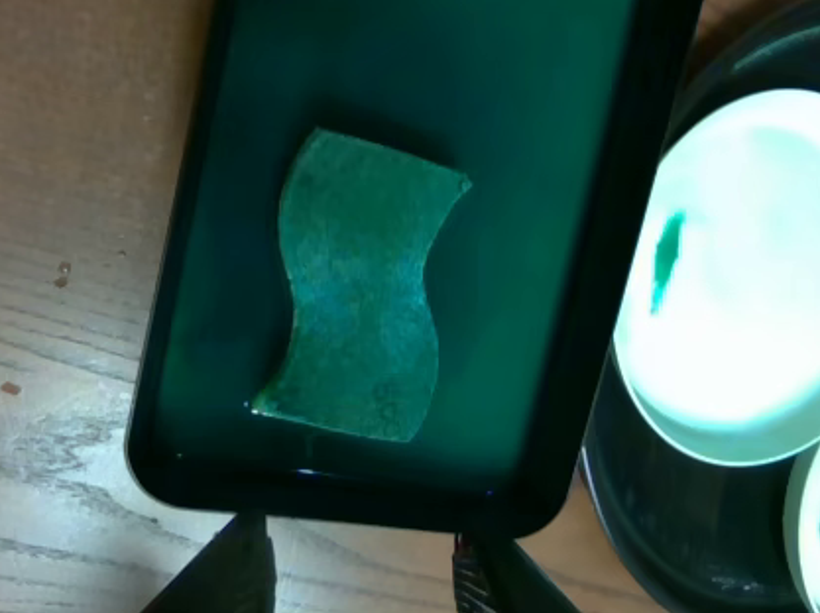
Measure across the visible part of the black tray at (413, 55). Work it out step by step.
Actual size ≈ 19.1 cm
Opposite edges: (179, 182), (626, 272)
Size in pixels = sqrt((626 - 179)^2 + (272 - 182)^2) = 456 px
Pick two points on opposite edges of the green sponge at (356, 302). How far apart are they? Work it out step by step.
Actual size ≈ 11.3 cm
Opposite edges: (334, 431), (383, 146)
Size in pixels = sqrt((383 - 334)^2 + (431 - 146)^2) = 289 px
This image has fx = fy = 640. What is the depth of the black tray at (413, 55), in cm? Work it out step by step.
Distance = focal length * actual size / size in pixels = 640 * 19.1 / 456 = 26.8 cm
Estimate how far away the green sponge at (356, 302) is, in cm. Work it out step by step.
Distance = focal length * actual size / size in pixels = 640 * 11.3 / 289 = 25.0 cm
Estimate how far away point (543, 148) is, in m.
0.291
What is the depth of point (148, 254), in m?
0.257
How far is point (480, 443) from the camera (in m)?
0.306
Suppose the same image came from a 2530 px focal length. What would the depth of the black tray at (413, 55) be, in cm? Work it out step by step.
Distance = focal length * actual size / size in pixels = 2530 * 19.1 / 456 = 106.0 cm
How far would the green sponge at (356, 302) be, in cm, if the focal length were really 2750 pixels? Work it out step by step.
Distance = focal length * actual size / size in pixels = 2750 * 11.3 / 289 = 107.5 cm
